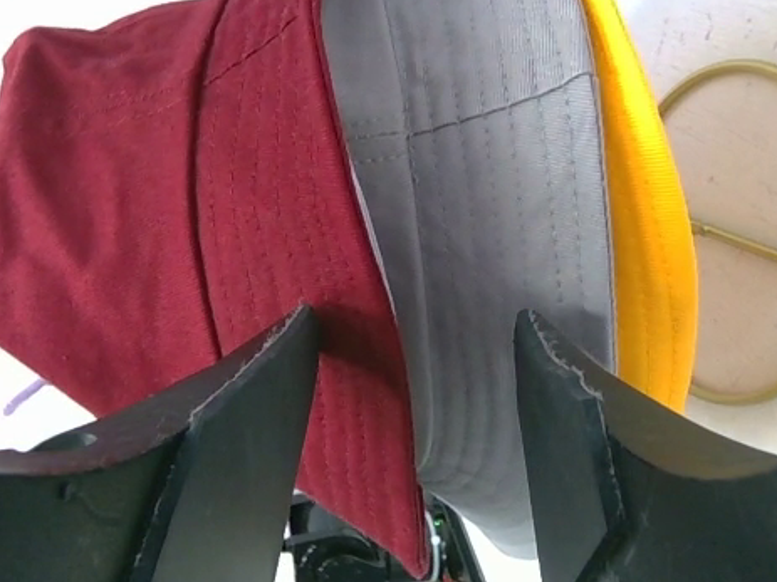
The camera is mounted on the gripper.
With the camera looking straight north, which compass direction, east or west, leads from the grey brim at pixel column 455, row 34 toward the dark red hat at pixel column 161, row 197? west
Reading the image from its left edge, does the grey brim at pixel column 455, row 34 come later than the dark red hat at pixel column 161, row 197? yes
